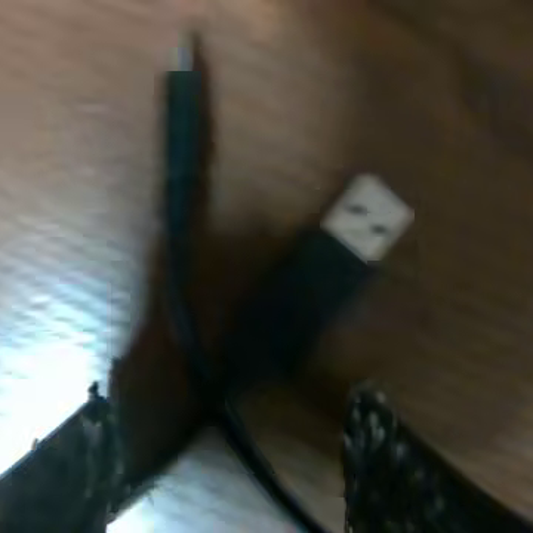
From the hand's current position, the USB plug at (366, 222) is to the right.
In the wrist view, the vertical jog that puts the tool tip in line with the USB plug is 3.9 cm up.
